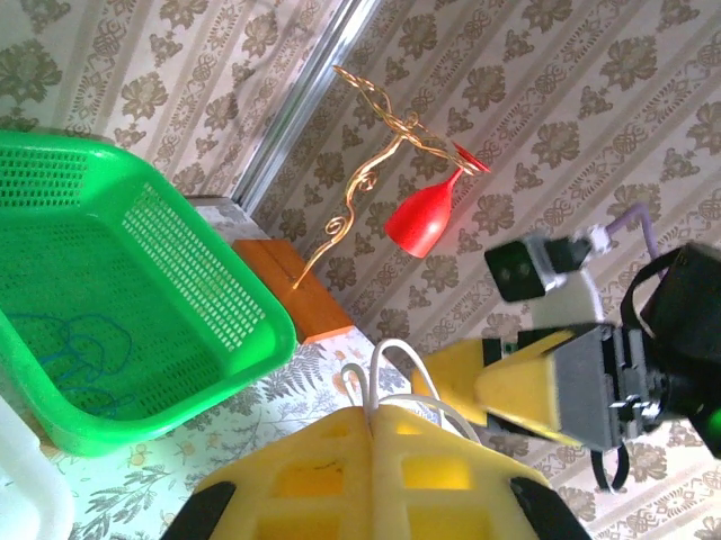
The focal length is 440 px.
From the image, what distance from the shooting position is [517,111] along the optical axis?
0.661 m

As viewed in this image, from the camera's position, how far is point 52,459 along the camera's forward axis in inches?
13.92

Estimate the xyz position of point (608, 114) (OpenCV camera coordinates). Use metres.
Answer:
(0.344, -0.220, 0.611)

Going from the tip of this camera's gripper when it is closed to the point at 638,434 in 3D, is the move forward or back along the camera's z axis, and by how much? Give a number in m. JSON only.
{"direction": "forward", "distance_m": 0.137}

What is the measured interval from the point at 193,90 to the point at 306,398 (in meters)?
0.465

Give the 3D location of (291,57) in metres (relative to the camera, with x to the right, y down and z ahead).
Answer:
(-0.122, -0.355, 0.727)

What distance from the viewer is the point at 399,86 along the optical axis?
0.733m

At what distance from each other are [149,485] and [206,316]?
0.208 m

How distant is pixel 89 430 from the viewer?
29.5 centimetres

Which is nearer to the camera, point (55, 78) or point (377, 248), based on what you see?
point (55, 78)

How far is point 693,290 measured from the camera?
0.851 ft

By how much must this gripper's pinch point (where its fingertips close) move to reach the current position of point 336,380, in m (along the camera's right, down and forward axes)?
(-0.042, 0.125, 0.541)

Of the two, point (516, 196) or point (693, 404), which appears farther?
point (516, 196)

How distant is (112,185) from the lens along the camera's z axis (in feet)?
1.869

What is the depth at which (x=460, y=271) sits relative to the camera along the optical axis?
2.428 ft

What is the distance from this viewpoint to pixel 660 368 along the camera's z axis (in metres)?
0.272

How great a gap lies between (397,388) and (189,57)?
1.872 feet

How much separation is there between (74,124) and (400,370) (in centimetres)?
58.9

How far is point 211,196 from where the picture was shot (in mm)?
842

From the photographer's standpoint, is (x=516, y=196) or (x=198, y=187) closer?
(x=516, y=196)

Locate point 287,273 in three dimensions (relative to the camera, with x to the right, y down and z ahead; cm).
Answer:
(-12.8, 0.5, 73.3)

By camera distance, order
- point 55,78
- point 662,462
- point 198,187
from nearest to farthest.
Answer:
point 55,78, point 662,462, point 198,187

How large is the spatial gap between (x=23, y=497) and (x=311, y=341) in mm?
427

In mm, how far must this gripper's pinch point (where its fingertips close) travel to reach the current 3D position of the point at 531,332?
211

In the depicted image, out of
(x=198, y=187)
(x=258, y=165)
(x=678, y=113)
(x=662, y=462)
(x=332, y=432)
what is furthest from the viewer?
(x=258, y=165)

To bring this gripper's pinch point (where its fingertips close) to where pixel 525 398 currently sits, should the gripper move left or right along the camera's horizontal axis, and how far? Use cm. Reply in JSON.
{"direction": "right", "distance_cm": 7.2}

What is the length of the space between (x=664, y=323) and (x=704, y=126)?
1.468 ft
